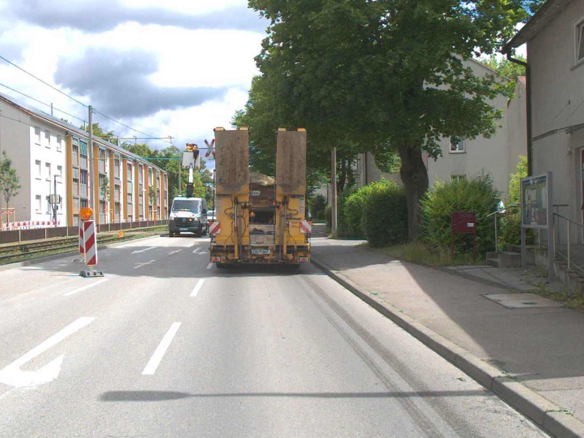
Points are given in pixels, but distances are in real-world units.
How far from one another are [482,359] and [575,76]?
38.1ft

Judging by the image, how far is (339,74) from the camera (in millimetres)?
19891

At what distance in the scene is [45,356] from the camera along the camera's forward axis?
706 centimetres

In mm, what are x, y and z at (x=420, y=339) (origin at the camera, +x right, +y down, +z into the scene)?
(1561, 1404, 8293)

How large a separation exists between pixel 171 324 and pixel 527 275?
783 cm

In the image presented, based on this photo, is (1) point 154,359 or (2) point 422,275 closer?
(1) point 154,359

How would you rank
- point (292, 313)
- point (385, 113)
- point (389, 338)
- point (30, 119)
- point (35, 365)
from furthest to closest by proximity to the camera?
point (30, 119) > point (385, 113) > point (292, 313) > point (389, 338) > point (35, 365)

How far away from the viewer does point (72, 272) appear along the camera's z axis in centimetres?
1705

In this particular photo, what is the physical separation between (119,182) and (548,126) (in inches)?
2578

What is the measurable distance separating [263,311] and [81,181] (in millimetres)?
56159

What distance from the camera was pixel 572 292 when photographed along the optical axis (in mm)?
10925

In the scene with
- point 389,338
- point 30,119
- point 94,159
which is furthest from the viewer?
point 94,159

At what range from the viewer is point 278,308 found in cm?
1095

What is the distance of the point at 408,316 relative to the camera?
9.59 meters

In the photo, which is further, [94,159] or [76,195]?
[94,159]

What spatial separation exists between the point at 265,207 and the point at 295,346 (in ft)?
64.8

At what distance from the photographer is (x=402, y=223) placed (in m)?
23.7

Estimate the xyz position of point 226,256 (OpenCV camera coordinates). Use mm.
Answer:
(-1611, 882, 16461)

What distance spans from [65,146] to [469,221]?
49.7 meters

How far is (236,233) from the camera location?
16331 mm

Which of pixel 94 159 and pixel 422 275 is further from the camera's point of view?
pixel 94 159

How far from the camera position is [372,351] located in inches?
295

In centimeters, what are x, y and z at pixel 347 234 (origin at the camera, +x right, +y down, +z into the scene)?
(284, 73, 3448)
